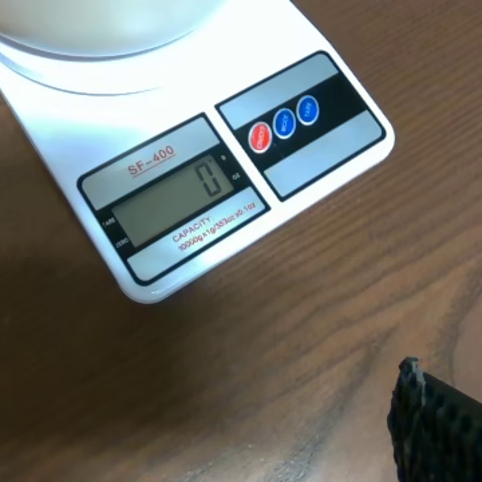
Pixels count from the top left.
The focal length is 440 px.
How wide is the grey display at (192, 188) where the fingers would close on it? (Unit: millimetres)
Approximately 20 mm
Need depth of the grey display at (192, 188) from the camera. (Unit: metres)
Approximately 0.192 m
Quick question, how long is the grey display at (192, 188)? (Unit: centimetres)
Approximately 5.1 cm
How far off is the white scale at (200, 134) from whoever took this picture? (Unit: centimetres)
Approximately 19.9 cm
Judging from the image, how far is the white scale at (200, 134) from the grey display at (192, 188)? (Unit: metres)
Approximately 0.026 m
